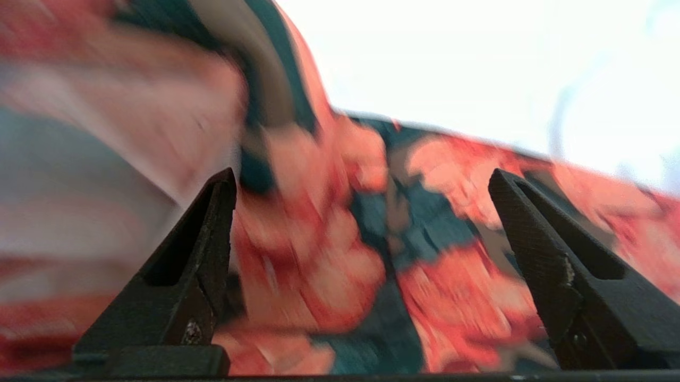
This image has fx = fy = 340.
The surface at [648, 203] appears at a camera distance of 15.6 centimeters.
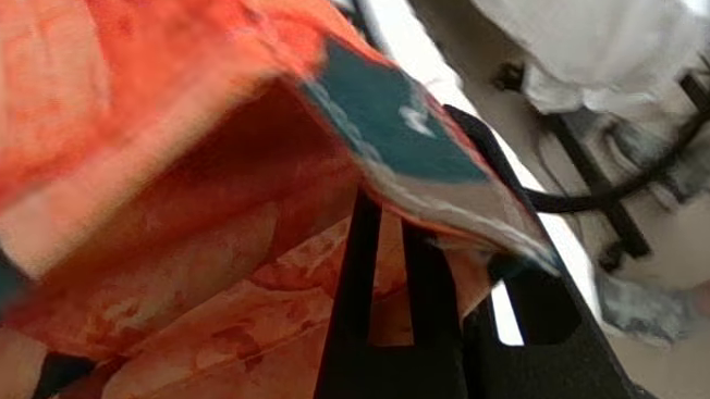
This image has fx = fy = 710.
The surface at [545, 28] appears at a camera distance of 96.6 centimeters.
